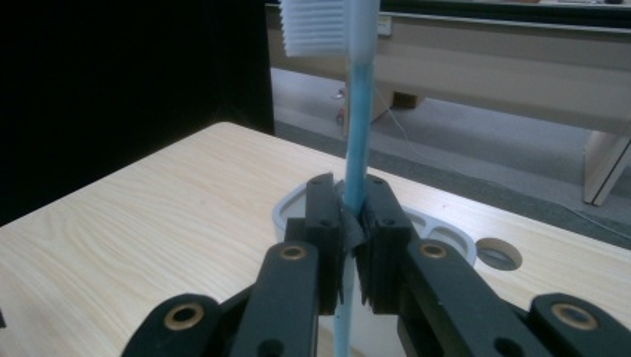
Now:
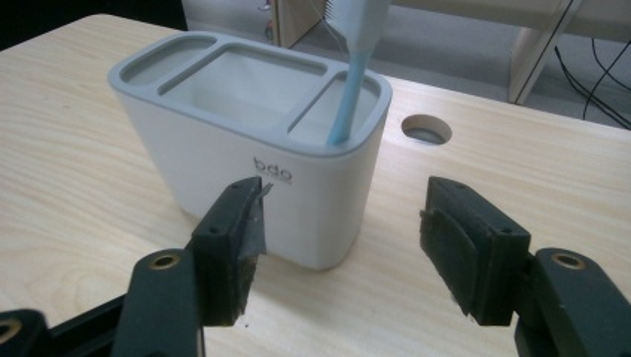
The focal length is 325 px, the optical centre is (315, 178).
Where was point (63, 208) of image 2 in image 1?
[203, 291]
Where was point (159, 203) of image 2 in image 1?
hidden
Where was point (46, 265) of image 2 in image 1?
hidden
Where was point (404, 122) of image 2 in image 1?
[477, 244]
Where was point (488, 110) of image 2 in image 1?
[558, 240]
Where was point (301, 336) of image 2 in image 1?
out of view
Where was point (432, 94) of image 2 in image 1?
[502, 218]
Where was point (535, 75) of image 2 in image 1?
[614, 176]
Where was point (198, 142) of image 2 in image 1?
hidden
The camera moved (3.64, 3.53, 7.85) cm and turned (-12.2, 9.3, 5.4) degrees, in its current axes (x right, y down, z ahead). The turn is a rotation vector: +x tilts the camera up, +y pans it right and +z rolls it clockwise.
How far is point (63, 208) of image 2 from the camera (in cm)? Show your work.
Match in image 1: (203, 291)
Lens distortion: small
Corrected for the turn = (203, 291) rotated by (12.2, -9.3, -5.4) degrees = (156, 235)
Disparity in x = 156 - 63 = 93 px
Pixels from centre = 156 - 315 = -159 px
Depth = (focal length * move right - pixels from centre * move ahead) / disparity = (325 * 3.64 - (-159) * 7.85) / 93 = (1183 - (-1248.15)) / 93 = 2431.15 / 93 = 26.1 cm
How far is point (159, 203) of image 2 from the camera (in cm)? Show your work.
Match in image 1: hidden, so can't triangulate
Depth ~ 25.7 cm
